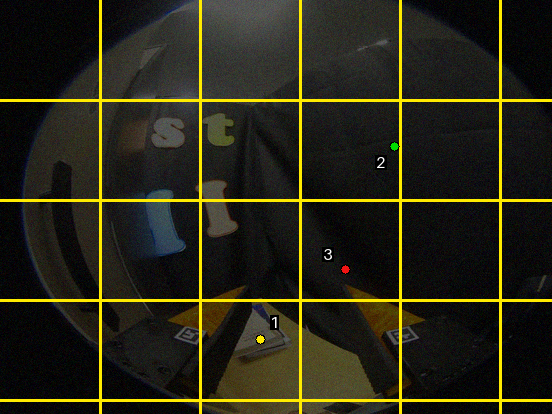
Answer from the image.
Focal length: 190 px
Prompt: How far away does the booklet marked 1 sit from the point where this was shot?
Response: 39.1 centimetres

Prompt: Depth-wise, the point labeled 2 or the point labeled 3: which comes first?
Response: the point labeled 2

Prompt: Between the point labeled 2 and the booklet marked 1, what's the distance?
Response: 77.2 centimetres

